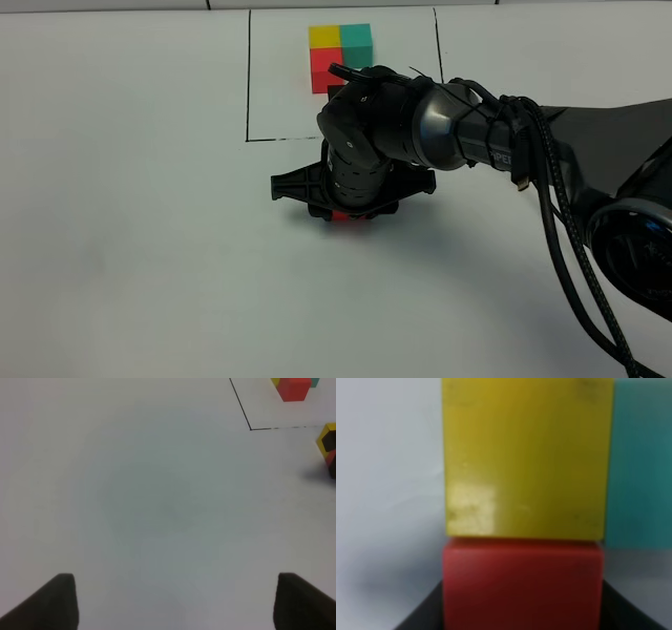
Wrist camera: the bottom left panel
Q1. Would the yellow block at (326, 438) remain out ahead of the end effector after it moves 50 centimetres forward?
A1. no

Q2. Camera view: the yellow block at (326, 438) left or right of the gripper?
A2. right

